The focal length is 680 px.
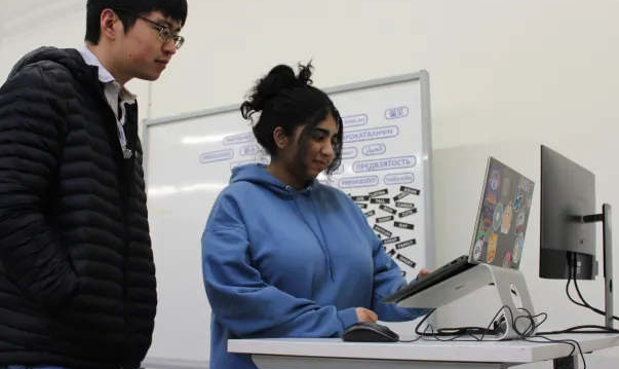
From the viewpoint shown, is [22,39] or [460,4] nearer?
[460,4]

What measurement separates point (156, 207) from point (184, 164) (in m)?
0.23

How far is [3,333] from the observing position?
104 centimetres

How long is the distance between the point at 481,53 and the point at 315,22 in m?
0.74

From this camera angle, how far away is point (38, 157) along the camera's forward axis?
1.06m

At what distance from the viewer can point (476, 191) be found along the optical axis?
2.42 meters

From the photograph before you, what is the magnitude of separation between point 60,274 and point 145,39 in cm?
46

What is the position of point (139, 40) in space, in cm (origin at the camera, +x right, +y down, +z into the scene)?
(-31, -26, 124)

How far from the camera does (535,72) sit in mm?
2391

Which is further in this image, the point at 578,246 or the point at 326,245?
the point at 578,246

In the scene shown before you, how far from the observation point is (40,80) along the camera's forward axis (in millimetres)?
1107

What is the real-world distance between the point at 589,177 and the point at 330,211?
0.78 meters

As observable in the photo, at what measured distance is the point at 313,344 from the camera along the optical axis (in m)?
1.08

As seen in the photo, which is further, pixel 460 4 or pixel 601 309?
pixel 460 4

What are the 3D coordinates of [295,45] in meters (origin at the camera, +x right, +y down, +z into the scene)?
(-0.06, -0.59, 2.91)

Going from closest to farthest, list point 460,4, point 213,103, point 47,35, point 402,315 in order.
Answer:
point 402,315 → point 460,4 → point 213,103 → point 47,35

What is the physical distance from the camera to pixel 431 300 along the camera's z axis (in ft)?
4.40

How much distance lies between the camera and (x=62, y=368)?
1.06m

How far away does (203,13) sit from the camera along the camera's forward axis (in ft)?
10.6

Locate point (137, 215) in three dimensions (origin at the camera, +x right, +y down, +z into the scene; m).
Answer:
(-0.31, 0.06, 1.23)

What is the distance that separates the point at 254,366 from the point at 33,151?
594 millimetres

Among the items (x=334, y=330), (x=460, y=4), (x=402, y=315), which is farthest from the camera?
(x=460, y=4)

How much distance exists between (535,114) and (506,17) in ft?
1.23
